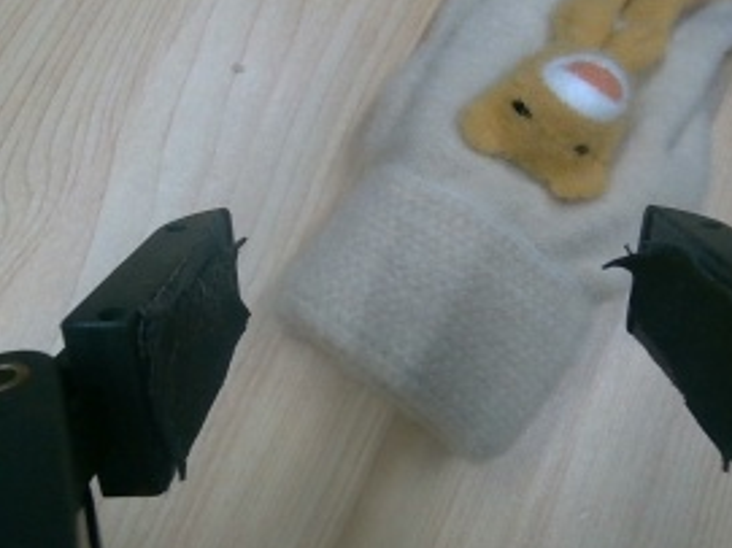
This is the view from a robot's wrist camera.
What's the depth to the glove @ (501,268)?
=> 15.0 cm.
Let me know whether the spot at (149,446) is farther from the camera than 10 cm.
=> No.
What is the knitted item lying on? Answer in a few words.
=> A light wooden surface
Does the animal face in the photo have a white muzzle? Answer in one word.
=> Yes
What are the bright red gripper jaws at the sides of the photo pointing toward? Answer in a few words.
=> The jaws are black, not red
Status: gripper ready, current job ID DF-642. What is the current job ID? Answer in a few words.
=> DF-642
